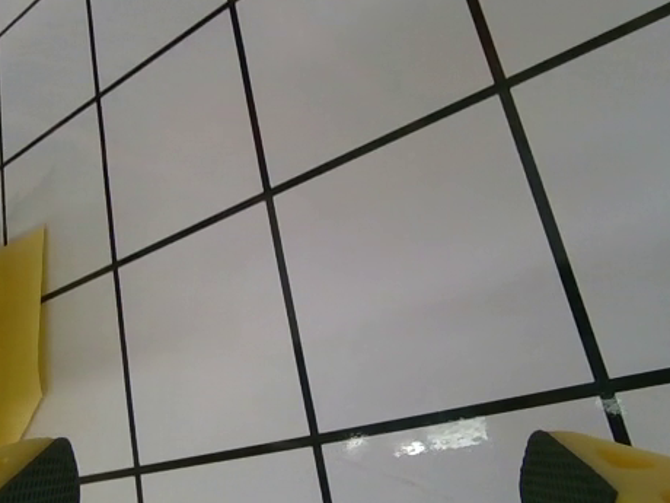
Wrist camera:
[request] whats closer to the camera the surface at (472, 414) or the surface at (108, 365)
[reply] the surface at (472, 414)
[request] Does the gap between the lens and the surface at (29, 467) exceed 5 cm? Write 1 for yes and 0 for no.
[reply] 1
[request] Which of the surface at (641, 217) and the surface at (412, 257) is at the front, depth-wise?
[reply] the surface at (641, 217)
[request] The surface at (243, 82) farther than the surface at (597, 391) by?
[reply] 8.6 cm
